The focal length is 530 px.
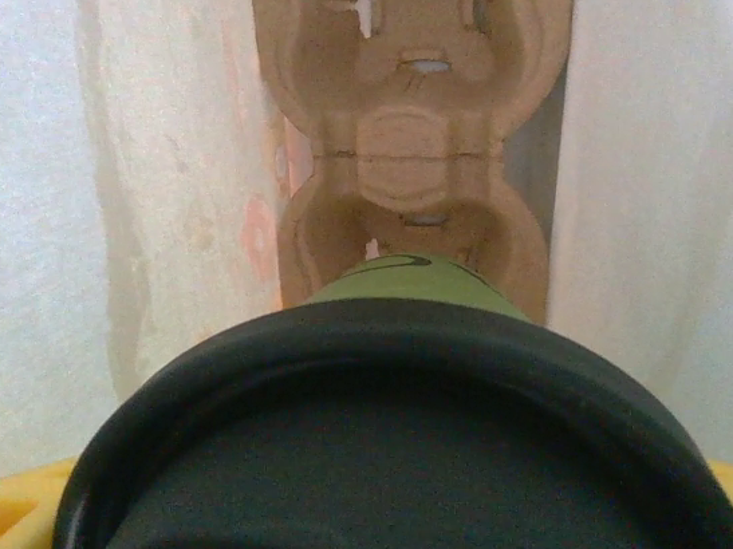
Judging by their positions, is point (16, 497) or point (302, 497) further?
point (16, 497)

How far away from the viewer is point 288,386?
0.211 feet

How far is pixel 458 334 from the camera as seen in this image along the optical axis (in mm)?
61

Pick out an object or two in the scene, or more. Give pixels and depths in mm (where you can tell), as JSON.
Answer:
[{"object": "pulp carrier", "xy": [408, 125]}, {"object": "takeout coffee", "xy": [401, 393], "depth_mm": 62}]

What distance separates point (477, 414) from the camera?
61mm

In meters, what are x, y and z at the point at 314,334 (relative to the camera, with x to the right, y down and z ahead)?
(-0.006, 0.007, 0.062)

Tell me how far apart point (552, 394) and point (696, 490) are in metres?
0.020

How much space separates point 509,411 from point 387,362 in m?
0.016

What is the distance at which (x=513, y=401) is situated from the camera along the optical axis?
0.062m

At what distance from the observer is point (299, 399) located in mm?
63

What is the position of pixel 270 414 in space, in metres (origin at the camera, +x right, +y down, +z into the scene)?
(-0.012, 0.017, 0.063)

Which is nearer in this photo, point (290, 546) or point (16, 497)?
point (290, 546)

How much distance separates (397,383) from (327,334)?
0.010 m

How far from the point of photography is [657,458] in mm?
59

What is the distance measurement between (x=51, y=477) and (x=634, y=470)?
8.0 centimetres

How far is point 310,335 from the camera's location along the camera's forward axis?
0.203 ft

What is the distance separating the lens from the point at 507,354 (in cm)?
6.0
